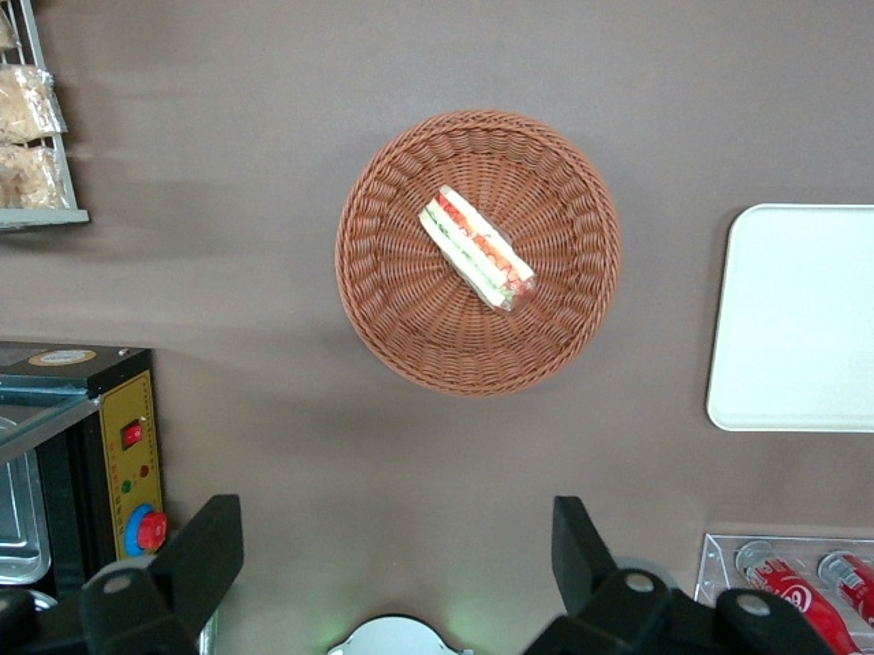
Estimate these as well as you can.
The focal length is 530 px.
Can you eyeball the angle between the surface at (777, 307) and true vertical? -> 90 degrees.
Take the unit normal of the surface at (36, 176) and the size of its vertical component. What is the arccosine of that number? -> 12 degrees.
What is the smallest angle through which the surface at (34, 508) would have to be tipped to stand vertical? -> 64 degrees.
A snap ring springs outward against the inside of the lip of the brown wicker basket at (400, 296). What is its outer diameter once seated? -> 0.273m.
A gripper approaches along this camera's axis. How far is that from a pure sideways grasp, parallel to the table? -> 77 degrees.
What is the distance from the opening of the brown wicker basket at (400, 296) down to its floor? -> 0.045m.
